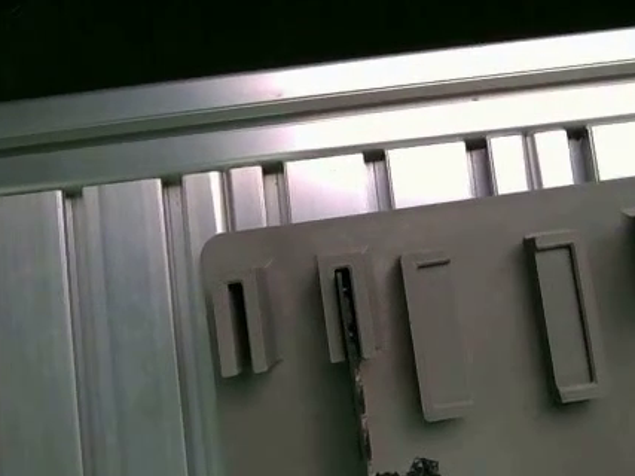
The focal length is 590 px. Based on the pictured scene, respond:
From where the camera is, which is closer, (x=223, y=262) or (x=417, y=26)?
(x=223, y=262)

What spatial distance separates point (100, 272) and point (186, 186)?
46 millimetres

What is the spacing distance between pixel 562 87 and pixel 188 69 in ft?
2.68

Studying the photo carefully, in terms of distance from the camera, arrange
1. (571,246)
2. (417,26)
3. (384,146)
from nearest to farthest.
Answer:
(571,246), (384,146), (417,26)

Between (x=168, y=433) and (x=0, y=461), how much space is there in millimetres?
64

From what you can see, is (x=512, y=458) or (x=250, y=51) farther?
(x=250, y=51)

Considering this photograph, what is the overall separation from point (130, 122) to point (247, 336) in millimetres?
93

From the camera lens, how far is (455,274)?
0.21m

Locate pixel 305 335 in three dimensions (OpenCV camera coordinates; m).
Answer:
(-0.004, 0.035, 0.216)

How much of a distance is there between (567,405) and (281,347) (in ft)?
0.35

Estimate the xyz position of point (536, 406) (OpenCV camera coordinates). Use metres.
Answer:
(0.079, 0.061, 0.211)

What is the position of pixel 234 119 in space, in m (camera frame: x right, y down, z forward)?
(-0.032, -0.046, 0.228)

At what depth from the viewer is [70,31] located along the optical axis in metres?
0.95

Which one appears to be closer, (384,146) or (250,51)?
(384,146)

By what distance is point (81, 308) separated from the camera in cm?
22.4

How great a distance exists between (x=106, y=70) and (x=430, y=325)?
0.88 meters

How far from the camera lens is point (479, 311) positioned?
0.21 metres

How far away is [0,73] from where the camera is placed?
94.8 cm

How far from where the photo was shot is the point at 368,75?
223 mm

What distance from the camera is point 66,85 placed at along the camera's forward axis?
95.6 cm

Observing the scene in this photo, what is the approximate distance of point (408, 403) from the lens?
0.699 ft

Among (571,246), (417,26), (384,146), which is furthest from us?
(417,26)

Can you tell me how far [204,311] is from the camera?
0.728ft
